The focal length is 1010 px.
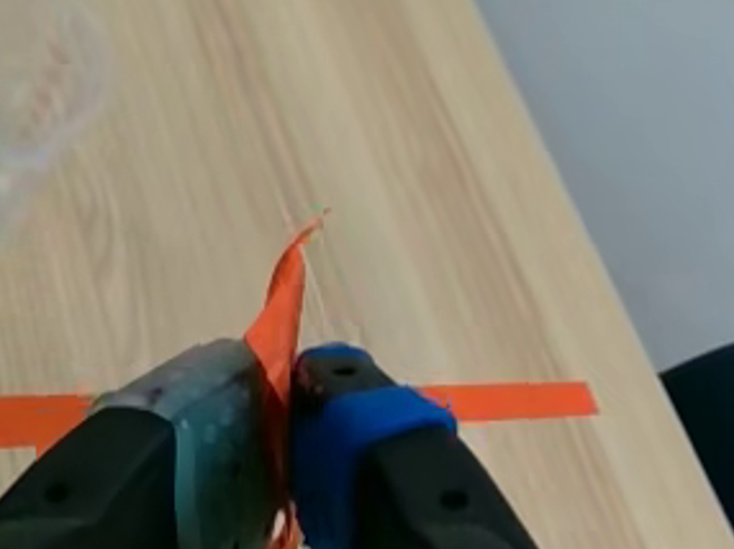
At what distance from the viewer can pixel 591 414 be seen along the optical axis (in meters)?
0.518

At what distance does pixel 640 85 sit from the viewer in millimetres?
1000

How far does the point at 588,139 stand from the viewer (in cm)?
105.1

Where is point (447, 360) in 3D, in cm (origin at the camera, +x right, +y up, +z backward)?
(3.9, -4.2, -48.3)

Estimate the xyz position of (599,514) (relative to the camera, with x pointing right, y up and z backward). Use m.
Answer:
(0.112, -0.116, -0.477)

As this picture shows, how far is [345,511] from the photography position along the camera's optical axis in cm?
10.4

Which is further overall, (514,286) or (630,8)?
(630,8)

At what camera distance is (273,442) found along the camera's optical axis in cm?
12.2

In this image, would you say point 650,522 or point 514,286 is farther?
point 514,286

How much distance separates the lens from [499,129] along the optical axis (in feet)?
2.052

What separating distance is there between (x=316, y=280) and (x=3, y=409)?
16.4 centimetres

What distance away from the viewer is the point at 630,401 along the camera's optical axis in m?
0.542

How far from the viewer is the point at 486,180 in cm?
58.7

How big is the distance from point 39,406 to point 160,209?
117 millimetres

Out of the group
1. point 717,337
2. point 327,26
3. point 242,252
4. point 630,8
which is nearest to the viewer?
point 242,252

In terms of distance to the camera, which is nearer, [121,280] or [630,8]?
[121,280]

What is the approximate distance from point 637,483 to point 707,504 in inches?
2.00

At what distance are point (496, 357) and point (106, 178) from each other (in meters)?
0.206

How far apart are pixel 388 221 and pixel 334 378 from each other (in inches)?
16.03

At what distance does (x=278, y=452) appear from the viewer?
12.3cm

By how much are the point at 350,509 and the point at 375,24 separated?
0.543 m

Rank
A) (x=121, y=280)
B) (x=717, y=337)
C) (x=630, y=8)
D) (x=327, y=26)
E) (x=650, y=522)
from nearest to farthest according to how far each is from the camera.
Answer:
1. (x=121, y=280)
2. (x=650, y=522)
3. (x=327, y=26)
4. (x=630, y=8)
5. (x=717, y=337)

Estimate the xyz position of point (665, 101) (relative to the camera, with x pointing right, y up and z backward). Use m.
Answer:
(0.295, 0.170, -1.004)
